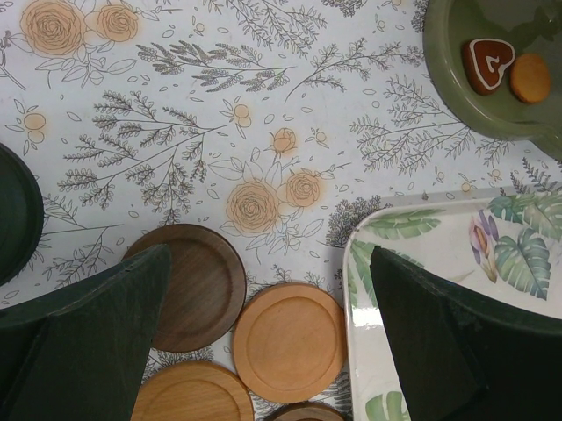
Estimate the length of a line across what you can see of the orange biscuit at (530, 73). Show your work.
Real size ≈ 4.4 cm
Opposite edges: (530, 53), (530, 103)
Size in the image = 103 - 53 = 50 px
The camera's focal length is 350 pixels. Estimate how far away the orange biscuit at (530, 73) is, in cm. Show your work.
Distance = focal length × real size / size in the image = 350 × 4.4 / 50 = 30.8 cm
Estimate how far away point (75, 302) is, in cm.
8.5
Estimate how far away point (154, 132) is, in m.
0.24
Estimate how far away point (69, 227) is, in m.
0.23
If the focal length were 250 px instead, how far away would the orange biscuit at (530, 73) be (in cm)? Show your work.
Distance = focal length × real size / size in the image = 250 × 4.4 / 50 = 22.0 cm
